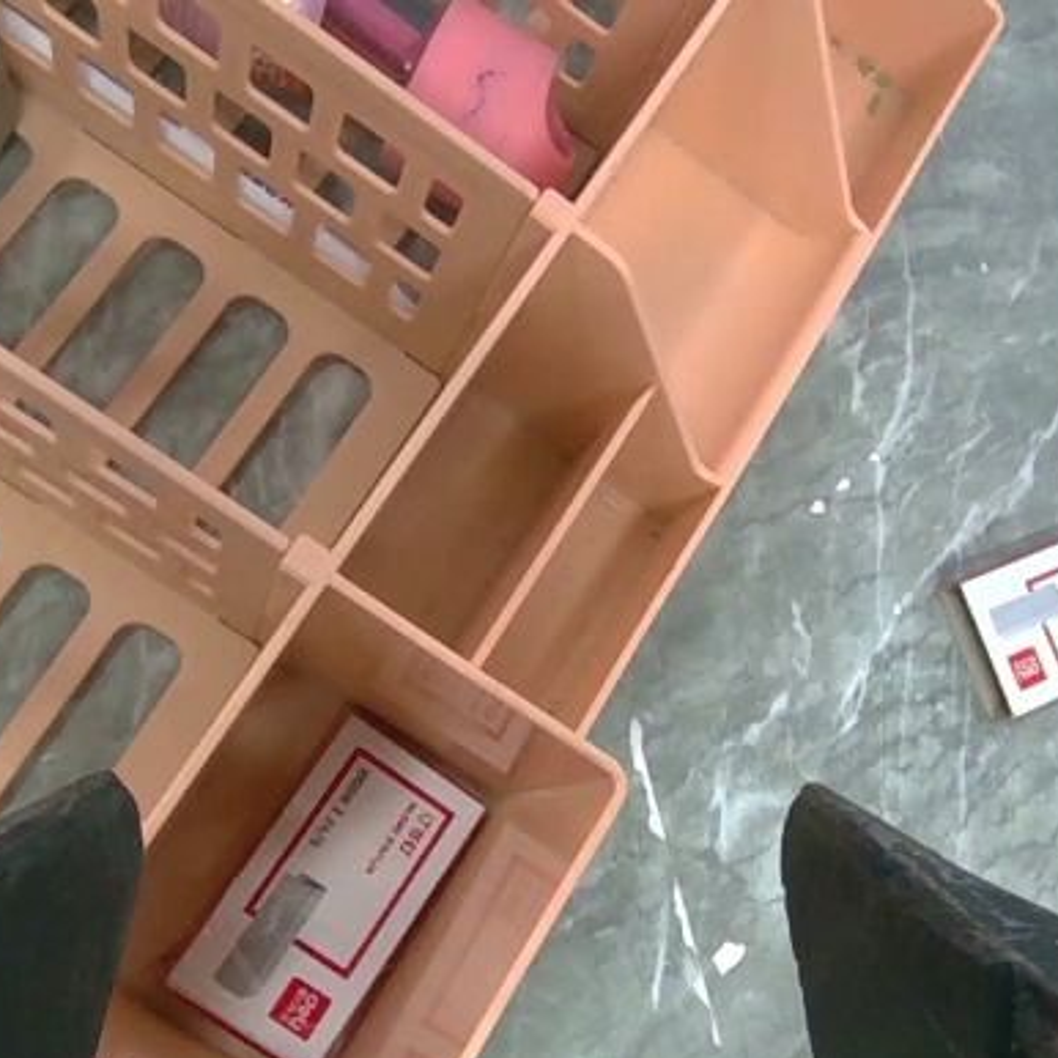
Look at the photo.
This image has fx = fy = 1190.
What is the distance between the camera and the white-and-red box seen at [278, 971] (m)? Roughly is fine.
0.25 meters

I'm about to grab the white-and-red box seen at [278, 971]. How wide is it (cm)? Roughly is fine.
4 centimeters

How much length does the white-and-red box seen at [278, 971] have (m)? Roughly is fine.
0.07 meters

